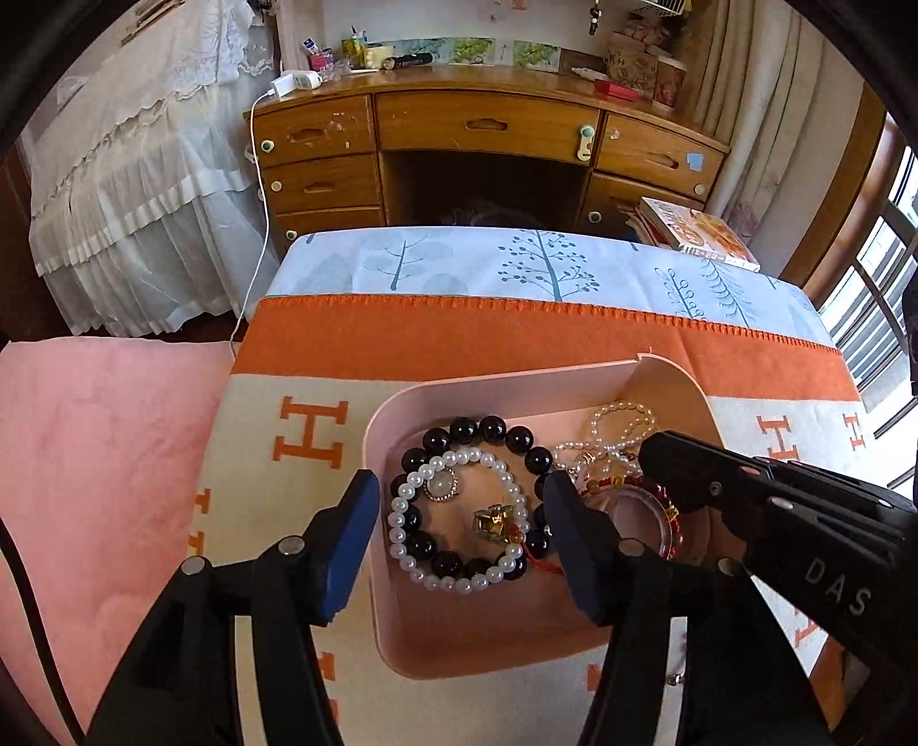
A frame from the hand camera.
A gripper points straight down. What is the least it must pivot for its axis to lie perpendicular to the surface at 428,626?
1 deg

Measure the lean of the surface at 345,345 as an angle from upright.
90 deg

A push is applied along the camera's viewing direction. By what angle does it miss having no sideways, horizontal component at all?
34 deg

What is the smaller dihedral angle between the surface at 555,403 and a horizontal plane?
87 deg

